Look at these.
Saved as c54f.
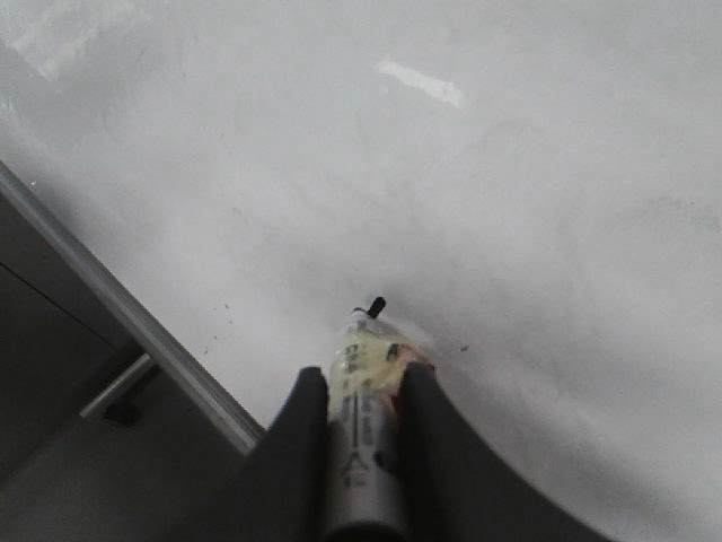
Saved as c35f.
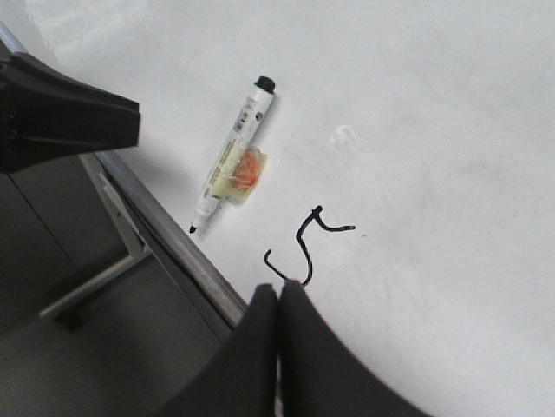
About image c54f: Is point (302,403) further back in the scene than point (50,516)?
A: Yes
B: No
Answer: B: No
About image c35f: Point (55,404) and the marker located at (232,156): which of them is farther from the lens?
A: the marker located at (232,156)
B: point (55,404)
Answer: B: point (55,404)
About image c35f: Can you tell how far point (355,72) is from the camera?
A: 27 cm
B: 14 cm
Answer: A: 27 cm
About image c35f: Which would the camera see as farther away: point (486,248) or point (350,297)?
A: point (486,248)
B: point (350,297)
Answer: B: point (350,297)
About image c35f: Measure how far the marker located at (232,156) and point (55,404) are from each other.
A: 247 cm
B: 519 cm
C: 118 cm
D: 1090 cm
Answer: C: 118 cm
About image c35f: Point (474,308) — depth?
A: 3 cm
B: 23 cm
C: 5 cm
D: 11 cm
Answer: B: 23 cm
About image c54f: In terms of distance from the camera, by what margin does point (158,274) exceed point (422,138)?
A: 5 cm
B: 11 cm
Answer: B: 11 cm
